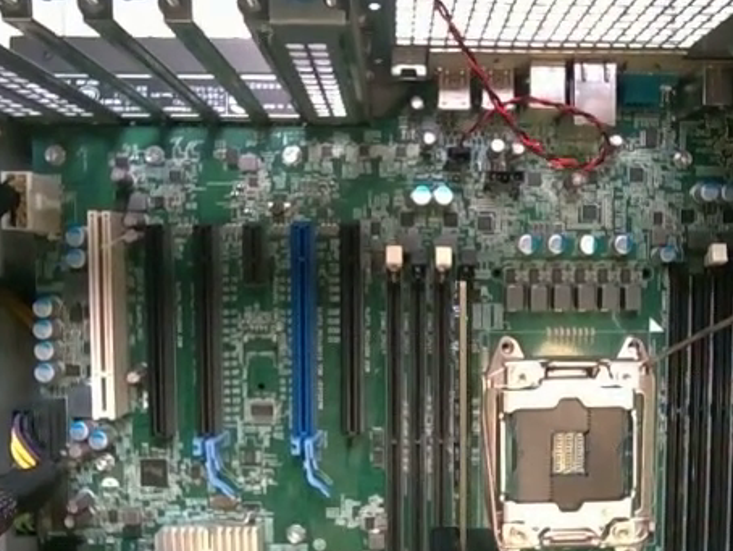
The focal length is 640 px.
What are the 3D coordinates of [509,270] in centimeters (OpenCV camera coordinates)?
(6.3, -0.2, 27.5)

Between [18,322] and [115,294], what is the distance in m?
0.05

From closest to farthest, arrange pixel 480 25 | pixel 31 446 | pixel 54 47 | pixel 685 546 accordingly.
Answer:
pixel 54 47
pixel 480 25
pixel 31 446
pixel 685 546

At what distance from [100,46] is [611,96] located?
0.590ft

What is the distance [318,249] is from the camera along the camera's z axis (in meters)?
0.28

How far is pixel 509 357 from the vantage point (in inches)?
10.80

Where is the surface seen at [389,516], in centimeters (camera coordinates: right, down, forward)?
(1.0, 10.6, 27.5)

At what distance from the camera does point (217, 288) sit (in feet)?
0.91

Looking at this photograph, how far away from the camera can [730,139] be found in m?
0.27

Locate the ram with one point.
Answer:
[462, 398]

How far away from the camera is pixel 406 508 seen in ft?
0.90

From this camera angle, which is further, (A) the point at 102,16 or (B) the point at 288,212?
(B) the point at 288,212

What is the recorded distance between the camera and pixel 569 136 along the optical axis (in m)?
0.27

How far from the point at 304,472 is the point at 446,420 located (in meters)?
0.07

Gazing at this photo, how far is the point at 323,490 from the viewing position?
0.26 m

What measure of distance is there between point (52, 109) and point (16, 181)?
0.03 meters

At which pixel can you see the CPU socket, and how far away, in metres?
(572, 454), 0.272 metres

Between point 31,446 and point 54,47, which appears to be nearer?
point 54,47

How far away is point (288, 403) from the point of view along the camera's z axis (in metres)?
0.28
